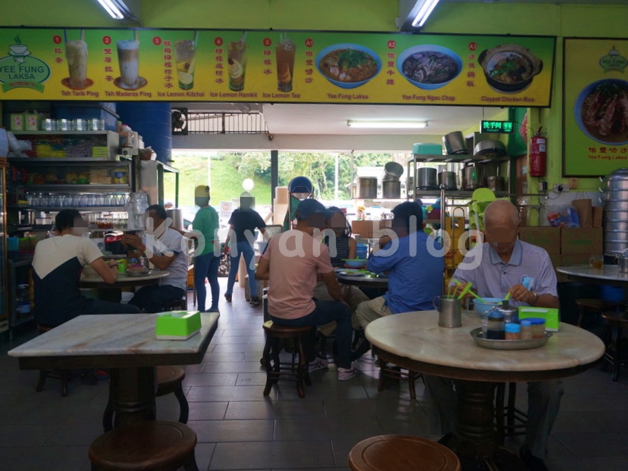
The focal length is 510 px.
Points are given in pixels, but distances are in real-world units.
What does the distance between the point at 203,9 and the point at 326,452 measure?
5227mm

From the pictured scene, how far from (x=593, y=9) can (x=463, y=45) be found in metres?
1.77

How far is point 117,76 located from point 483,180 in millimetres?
5264

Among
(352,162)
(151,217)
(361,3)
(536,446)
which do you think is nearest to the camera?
(536,446)

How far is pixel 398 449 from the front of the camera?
1990mm

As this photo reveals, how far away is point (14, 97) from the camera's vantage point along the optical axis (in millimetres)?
5904

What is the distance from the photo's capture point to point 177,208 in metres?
9.09

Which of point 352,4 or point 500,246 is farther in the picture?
point 352,4

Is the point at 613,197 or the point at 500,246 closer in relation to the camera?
the point at 500,246

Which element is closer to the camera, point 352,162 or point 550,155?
point 550,155

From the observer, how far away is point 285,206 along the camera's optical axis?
1143cm

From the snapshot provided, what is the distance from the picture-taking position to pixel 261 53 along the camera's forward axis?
5.91 meters

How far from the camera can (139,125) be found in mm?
8178

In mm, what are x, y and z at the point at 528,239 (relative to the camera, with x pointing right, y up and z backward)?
(2458, -41, -5863)

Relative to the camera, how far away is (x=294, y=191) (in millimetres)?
6470

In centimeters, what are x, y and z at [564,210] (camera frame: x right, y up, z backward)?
(309, 30, -630)

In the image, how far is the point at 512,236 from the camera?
2860 mm

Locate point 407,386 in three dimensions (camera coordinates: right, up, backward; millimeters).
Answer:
(782, -1274, -4301)

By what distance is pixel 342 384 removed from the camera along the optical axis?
4.37 metres

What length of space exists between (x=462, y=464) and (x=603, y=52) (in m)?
5.77

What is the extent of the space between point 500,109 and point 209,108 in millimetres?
7053

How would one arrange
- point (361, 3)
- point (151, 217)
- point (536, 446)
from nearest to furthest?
point (536, 446) < point (151, 217) < point (361, 3)

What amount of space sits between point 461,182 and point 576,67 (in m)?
2.31
